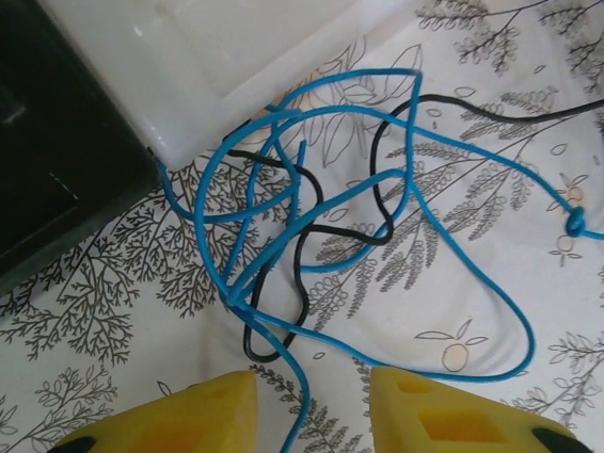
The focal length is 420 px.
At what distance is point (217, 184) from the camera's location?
0.113 metres

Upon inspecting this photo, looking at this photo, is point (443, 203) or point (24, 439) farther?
point (443, 203)

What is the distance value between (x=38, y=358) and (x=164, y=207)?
1.89 inches

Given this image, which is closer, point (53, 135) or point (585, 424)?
point (53, 135)

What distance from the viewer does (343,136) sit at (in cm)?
12.1

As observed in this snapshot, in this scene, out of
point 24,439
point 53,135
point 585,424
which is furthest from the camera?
point 585,424

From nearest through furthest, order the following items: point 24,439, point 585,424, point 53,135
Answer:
point 53,135
point 24,439
point 585,424

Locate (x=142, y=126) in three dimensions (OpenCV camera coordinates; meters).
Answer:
(-0.028, -0.017, 0.073)

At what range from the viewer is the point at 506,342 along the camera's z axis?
12.3 cm

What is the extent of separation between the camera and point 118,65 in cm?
6.5

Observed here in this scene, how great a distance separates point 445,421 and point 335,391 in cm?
4.5

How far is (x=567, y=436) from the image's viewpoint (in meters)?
0.061

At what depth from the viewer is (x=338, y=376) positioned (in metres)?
0.113

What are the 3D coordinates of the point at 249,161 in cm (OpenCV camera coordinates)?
(-1.5, -1.8, 11.6)

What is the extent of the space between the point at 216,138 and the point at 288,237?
1.44 inches

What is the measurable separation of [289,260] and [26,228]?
0.062 metres

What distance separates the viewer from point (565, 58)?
0.139 m

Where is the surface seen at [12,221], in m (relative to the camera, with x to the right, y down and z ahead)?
(-0.049, -0.001, 0.070)

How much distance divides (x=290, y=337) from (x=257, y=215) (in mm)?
34

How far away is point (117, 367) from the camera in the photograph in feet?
0.339

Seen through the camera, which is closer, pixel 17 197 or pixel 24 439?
pixel 17 197

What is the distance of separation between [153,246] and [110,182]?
0.121 feet

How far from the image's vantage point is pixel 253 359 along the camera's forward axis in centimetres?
10.9
